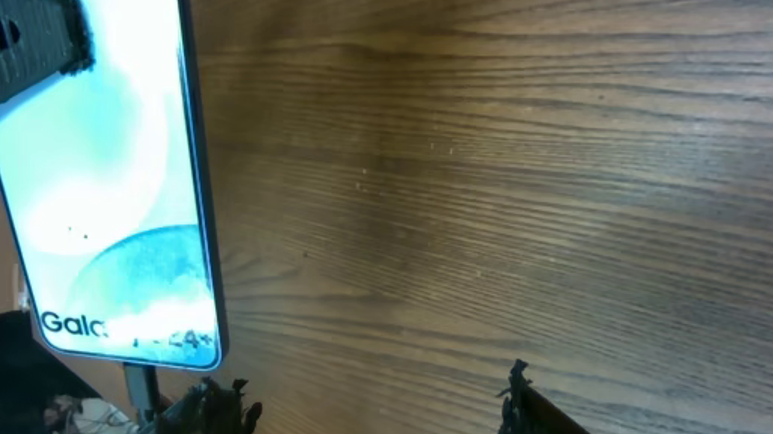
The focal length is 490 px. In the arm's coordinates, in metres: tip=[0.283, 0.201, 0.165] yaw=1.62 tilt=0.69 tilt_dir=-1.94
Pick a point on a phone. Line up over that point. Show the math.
Phone: at (97, 140)
Where the gripper would land: (598, 256)
Error right in the image ≈ -0.110 m
Error up in the image ≈ 0.052 m
Image right, in the arm's axes = (cos(yaw), sin(yaw)) = (cos(1.62), sin(1.62)) = (-0.049, 0.999)
Image up, in the arm's axes = (-sin(yaw), cos(yaw)) = (-0.999, -0.049)
Move = error right × image right + error up × image up = -0.110 × (-0.049, 0.999) + 0.052 × (-0.999, -0.049) = (-0.047, -0.112) m
Target = tip + move = (0.283, 0.201) + (-0.047, -0.112) = (0.236, 0.089) m
Distance to move = √((-0.047)² + (-0.112)²) = 0.121 m
Lined up before the move (within 0.02 m)? 0.121 ≥ 0.02, so no
